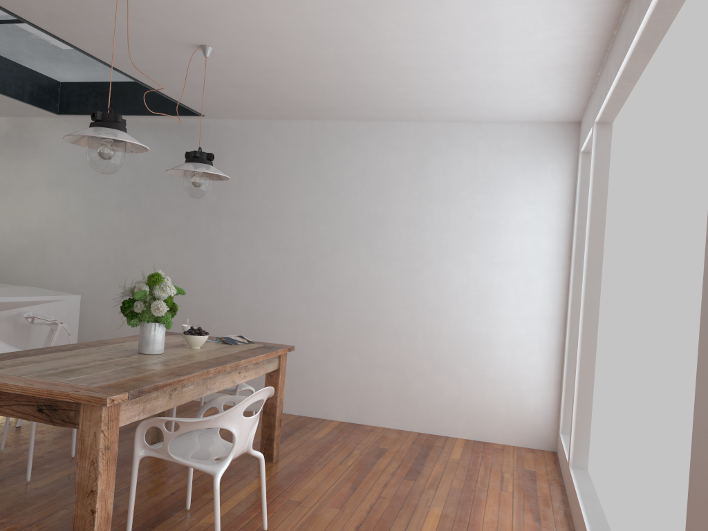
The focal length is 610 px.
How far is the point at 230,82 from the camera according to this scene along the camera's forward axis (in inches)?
170

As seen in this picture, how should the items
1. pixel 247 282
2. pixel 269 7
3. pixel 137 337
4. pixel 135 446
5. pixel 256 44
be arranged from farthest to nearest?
pixel 247 282 > pixel 137 337 > pixel 256 44 > pixel 269 7 > pixel 135 446

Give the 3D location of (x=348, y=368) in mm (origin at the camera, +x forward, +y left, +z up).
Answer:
(5076, 43, -856)

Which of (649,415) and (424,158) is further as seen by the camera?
(649,415)

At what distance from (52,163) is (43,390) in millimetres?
4297

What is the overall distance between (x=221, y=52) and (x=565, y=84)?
83.4 inches

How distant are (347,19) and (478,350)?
2765 millimetres

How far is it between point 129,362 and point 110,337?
3.01 meters

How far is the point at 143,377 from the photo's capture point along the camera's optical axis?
260cm

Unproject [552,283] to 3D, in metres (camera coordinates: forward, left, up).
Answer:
(4.68, -1.52, -0.13)

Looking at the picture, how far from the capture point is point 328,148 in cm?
518

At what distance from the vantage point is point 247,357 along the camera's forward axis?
337 centimetres

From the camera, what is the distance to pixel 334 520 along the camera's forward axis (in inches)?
121

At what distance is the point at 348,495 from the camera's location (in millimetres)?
3418

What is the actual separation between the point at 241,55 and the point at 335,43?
67cm

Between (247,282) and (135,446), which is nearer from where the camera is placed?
(135,446)

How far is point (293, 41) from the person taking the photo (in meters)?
3.44

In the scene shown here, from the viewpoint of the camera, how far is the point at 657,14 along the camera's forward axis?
2.22 m

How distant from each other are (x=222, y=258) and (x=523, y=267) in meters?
2.55

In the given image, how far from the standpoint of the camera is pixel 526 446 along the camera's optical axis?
470 centimetres

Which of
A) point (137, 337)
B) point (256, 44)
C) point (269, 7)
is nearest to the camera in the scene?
point (269, 7)

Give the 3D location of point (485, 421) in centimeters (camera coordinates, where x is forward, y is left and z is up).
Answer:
(478, -103, -122)

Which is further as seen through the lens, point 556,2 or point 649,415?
point 649,415
